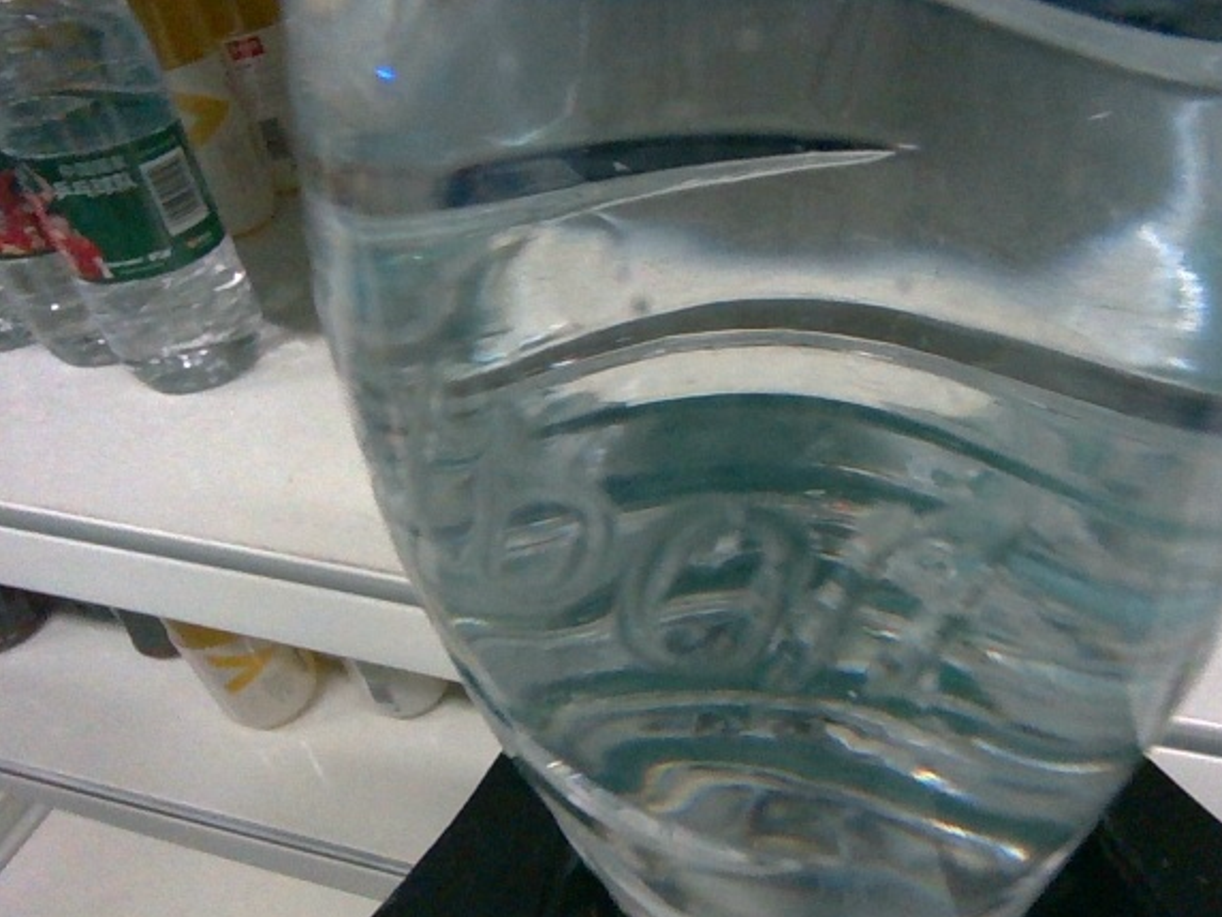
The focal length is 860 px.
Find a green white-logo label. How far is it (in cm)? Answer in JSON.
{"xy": [129, 210], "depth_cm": 33.1}
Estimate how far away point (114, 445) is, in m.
0.37
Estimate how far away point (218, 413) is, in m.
0.38
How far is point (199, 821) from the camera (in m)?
0.55
